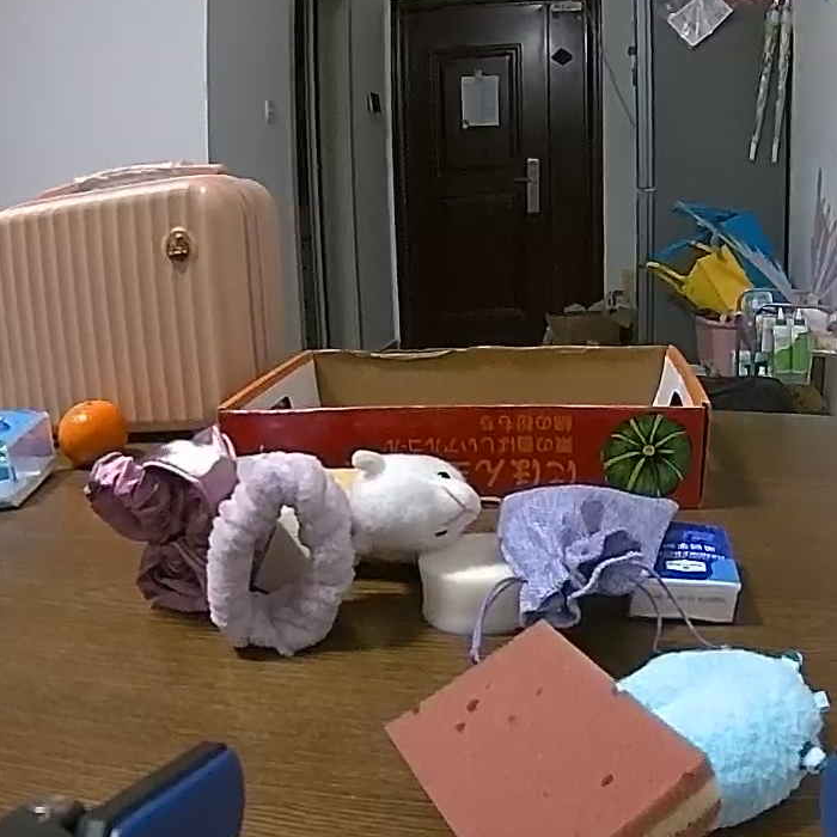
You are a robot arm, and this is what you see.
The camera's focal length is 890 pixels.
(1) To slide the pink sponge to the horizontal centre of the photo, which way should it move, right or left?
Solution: Left
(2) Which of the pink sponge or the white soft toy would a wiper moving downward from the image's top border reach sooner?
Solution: The white soft toy
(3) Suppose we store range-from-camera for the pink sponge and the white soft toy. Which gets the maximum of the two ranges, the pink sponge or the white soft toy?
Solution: The white soft toy
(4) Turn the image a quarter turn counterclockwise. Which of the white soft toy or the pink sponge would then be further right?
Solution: The pink sponge
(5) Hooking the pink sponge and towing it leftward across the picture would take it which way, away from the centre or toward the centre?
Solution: Toward the centre
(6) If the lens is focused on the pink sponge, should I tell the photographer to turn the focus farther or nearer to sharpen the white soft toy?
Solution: Farther
